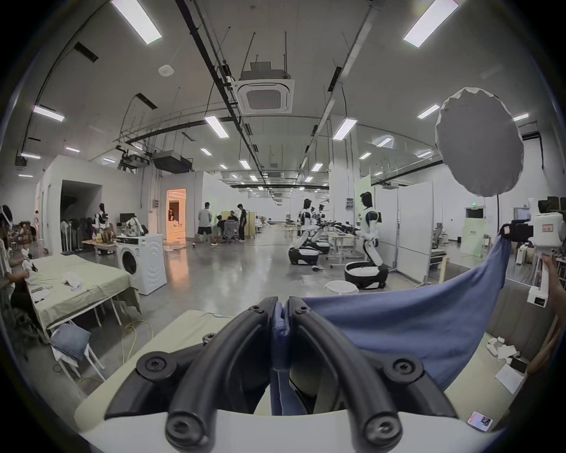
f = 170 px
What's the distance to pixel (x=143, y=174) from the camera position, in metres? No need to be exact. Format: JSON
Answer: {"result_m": 5.46}
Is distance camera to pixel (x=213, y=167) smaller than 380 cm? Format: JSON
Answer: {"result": false}
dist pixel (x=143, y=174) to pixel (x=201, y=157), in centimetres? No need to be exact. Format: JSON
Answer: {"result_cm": 312}
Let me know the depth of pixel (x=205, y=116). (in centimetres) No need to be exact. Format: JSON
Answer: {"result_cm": 305}
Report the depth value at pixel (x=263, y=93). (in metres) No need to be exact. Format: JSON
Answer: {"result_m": 2.27}
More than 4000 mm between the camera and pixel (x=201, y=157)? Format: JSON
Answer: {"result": true}
